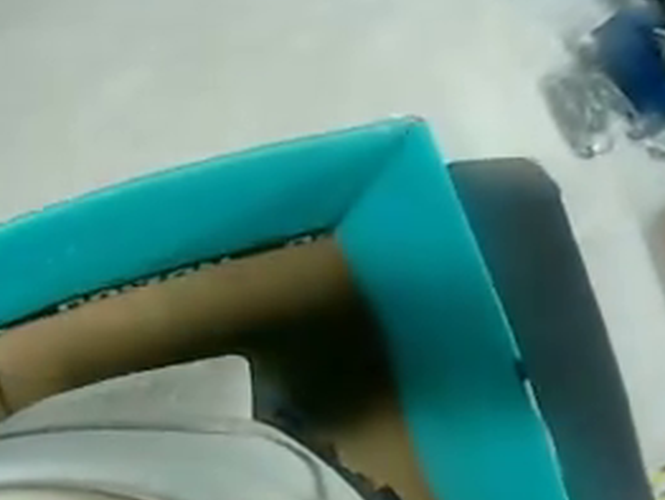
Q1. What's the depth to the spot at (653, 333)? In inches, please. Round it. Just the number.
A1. 56

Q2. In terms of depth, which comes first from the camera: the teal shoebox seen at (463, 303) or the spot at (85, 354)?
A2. teal shoebox seen at (463, 303)

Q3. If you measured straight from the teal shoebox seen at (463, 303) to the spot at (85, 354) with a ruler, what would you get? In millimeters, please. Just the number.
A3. 232

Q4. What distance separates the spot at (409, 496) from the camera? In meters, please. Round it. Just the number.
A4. 0.33

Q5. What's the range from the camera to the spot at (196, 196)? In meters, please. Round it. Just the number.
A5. 0.23

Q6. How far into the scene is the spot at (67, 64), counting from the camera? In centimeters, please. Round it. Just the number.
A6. 115

